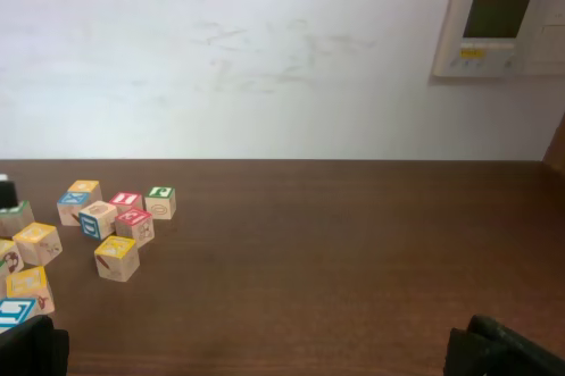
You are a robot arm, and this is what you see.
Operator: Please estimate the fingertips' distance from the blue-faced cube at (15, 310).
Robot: 262 mm
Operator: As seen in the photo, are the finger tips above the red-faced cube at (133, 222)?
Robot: no
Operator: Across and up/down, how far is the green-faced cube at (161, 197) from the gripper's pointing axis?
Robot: left by 94 mm, down by 107 mm
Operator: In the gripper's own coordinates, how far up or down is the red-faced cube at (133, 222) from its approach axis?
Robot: down by 111 mm
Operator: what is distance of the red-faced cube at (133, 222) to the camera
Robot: 395 mm
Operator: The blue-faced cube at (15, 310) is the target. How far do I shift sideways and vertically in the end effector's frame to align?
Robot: left by 174 mm, down by 123 mm
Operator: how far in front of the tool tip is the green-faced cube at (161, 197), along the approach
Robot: 336 mm
